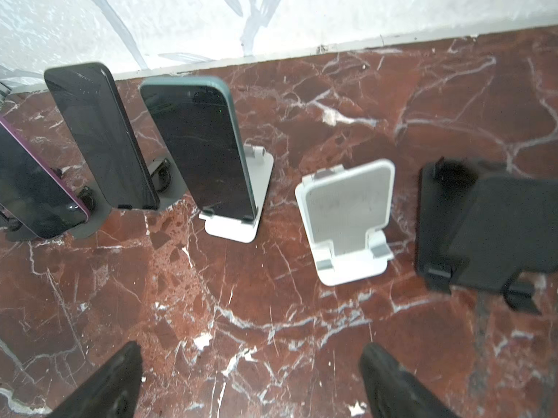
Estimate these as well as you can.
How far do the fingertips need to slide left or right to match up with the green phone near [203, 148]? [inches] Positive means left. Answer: +1.6
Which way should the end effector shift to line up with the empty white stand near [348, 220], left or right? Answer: right
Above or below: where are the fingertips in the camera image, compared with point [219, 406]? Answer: above
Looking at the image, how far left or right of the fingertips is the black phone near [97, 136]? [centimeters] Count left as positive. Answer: +16.2
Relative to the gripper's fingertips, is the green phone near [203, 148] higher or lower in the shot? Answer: higher
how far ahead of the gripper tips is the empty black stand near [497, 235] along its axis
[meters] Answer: 0.083
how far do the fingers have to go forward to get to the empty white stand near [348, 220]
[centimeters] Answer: 11.2
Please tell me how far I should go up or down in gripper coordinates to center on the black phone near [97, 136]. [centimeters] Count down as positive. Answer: -4.0
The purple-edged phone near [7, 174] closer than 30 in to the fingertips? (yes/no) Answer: yes
